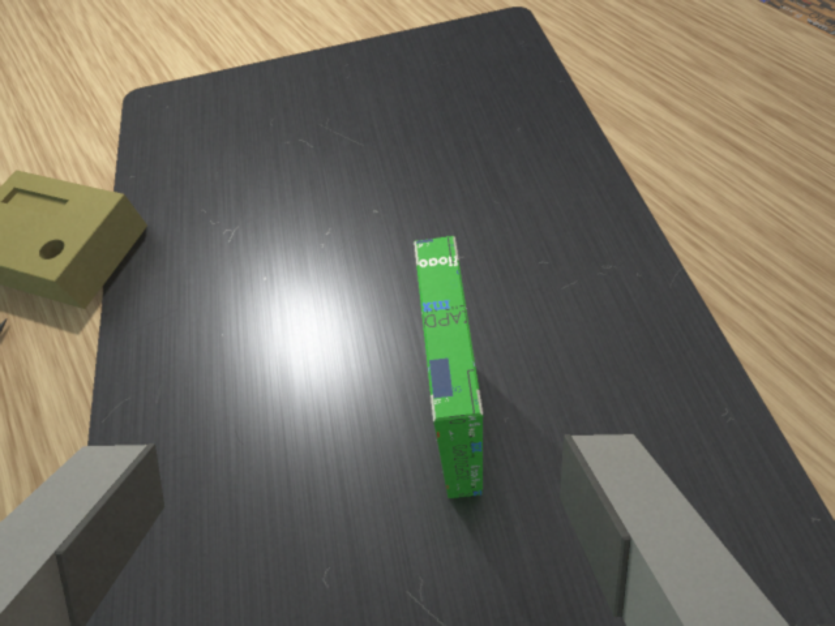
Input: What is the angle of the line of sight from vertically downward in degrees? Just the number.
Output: 32
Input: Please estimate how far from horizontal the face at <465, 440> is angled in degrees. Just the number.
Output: 90
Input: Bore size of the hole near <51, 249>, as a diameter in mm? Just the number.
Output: 15
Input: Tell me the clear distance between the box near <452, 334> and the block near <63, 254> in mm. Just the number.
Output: 213
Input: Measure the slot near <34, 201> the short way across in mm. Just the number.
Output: 13
